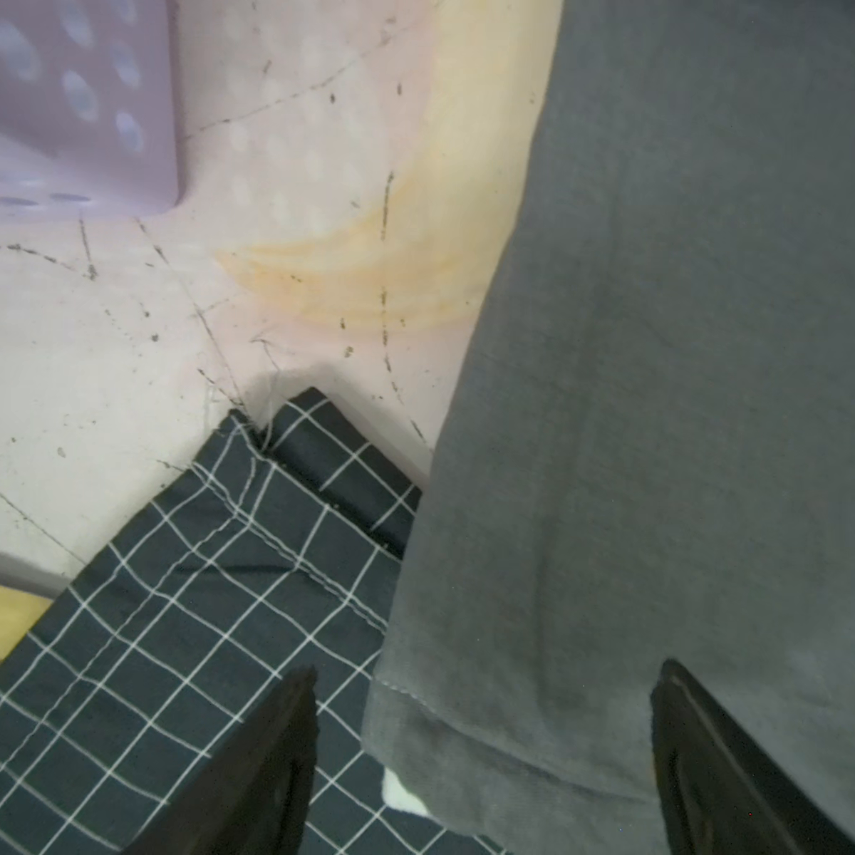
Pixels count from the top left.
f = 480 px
**Question:** With depth held fixed, what translation aligns the gripper with the folded grey fabric pillowcase at pixel (839, 371), in mm?
**Answer:** 93 millimeters right / 42 millimeters up

**Question:** Along the gripper's pointing direction, how far is the fingertip plane from the folded grey fabric pillowcase at pixel (839, 371), in mm?
**Answer:** 56 millimeters

